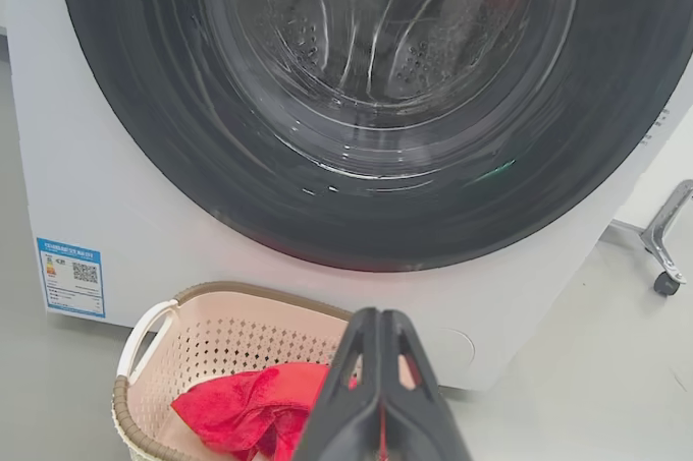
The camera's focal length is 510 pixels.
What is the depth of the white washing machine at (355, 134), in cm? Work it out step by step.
True size ≈ 52.7 cm
Edges: (20, 134), (646, 134)
Apparent size = 646 - 20 = 626 px
Distance = focal length · true size / apparent size = 510 · 52.7 / 626 = 42.9 cm
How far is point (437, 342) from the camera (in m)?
0.60
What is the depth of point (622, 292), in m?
1.07
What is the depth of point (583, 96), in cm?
39.2
